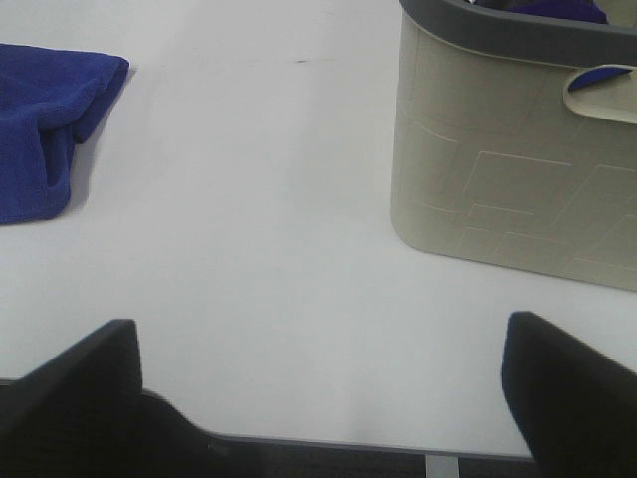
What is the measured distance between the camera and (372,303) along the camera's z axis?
348 mm

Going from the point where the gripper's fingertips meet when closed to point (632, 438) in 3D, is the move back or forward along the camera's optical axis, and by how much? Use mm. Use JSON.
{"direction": "back", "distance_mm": 44}

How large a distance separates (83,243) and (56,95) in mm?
155

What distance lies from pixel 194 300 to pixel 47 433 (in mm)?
271

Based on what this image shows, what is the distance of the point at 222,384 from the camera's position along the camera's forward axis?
31.7 centimetres

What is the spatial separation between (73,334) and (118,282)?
0.143 ft

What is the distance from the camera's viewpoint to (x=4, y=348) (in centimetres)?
32.9

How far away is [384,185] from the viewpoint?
0.41 m

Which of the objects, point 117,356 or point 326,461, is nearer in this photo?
point 117,356

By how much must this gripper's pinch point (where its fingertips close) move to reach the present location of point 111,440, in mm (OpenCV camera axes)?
(-43, 14, -16)

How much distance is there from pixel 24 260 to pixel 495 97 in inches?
13.15

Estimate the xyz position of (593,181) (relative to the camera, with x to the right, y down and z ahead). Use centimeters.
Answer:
(14.5, -2.1, 26.4)

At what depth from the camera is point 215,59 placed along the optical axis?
1.584ft

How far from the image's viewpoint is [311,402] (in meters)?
0.31

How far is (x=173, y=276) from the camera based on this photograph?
358mm

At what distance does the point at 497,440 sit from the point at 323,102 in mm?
303

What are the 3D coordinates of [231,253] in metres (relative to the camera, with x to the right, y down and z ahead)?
(-0.065, 0.023, 0.368)

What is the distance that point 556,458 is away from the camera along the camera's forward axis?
0.10 metres

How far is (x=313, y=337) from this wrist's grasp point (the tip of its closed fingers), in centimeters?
21.9

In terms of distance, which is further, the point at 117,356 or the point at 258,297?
the point at 258,297

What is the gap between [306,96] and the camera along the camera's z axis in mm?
458

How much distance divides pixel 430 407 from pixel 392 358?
3.7 cm

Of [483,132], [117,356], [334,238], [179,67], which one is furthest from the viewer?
[179,67]

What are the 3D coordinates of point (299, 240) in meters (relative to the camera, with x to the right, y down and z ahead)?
(-0.015, 0.014, 0.376)

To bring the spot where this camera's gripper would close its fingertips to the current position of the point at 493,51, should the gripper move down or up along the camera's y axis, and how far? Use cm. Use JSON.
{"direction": "up", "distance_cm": 10.3}

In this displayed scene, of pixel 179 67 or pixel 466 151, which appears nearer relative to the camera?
pixel 466 151

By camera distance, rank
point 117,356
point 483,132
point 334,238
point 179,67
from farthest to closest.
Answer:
point 179,67, point 334,238, point 483,132, point 117,356
